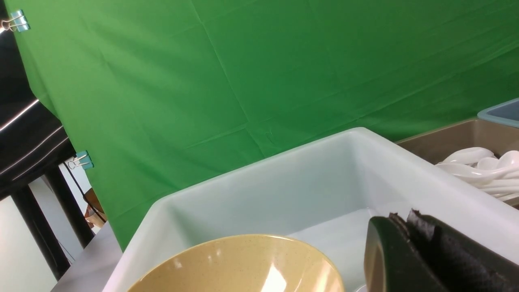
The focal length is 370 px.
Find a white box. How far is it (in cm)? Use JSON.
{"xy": [356, 137], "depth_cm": 64.1}
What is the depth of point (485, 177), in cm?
53.8
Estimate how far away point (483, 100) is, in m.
0.718
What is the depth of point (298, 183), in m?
0.662
